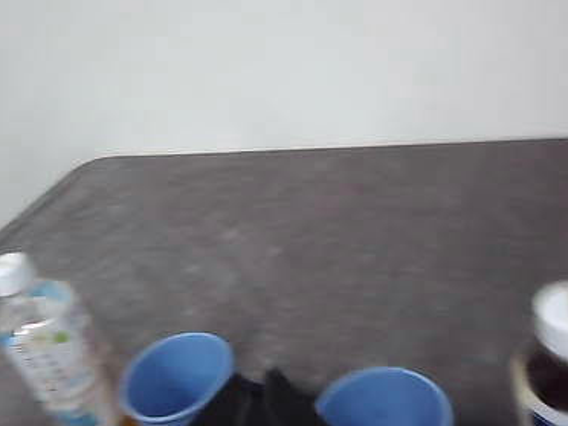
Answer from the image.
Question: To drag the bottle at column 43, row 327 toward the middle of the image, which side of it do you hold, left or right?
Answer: right

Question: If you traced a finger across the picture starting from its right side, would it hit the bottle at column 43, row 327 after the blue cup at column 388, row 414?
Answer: yes

